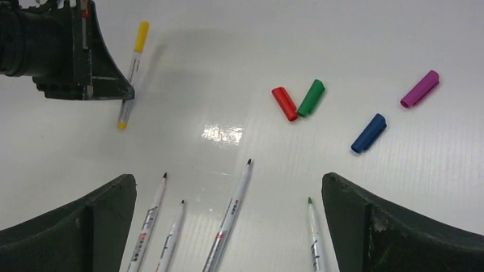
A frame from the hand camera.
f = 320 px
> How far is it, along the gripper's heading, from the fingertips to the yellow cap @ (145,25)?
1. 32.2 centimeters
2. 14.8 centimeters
1.
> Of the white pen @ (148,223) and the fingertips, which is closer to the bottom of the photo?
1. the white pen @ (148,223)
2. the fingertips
1.
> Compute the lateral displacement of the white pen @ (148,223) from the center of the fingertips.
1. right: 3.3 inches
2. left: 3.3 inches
2.
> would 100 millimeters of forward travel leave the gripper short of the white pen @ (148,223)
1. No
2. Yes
1.
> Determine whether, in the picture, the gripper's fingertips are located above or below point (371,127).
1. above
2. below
2.
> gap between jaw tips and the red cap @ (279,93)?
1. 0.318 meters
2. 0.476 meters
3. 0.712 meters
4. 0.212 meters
4.
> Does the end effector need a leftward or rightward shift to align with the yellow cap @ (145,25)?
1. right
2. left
2.
